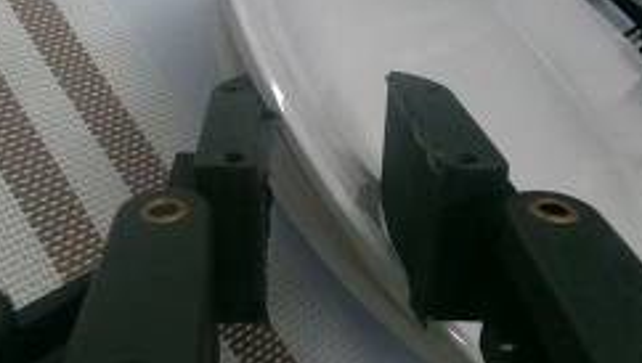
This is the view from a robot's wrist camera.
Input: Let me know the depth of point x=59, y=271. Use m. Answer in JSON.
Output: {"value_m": 0.117}
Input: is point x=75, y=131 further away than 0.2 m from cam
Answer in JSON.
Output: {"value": false}
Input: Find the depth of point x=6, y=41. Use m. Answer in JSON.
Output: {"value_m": 0.138}
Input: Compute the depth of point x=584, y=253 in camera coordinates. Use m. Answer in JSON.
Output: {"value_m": 0.066}
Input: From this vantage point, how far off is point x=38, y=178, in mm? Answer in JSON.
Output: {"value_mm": 125}
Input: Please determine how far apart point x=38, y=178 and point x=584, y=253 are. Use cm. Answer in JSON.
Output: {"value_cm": 10.9}
